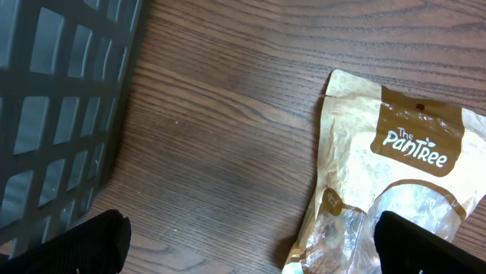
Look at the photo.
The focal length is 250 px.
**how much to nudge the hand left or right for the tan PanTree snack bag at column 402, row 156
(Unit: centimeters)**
12.7cm to the right.

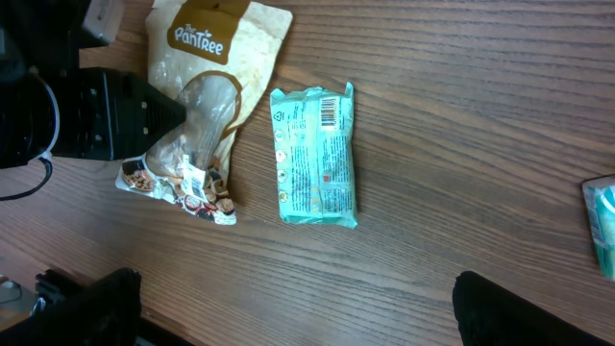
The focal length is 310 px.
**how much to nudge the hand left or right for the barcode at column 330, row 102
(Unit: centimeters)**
2.1cm to the right.

